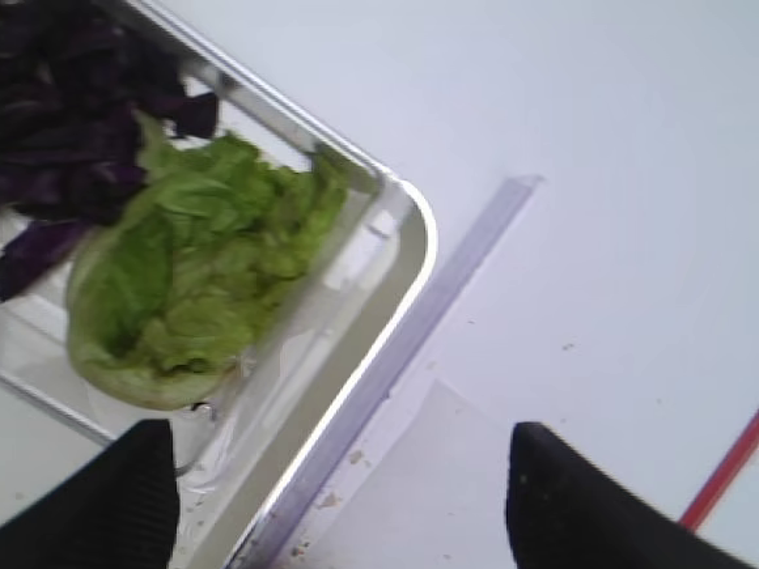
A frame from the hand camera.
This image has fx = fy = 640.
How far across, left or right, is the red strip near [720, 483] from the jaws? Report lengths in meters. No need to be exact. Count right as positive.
+0.18
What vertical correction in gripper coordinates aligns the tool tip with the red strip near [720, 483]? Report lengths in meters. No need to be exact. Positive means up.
-0.13
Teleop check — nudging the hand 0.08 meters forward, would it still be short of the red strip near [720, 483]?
Yes
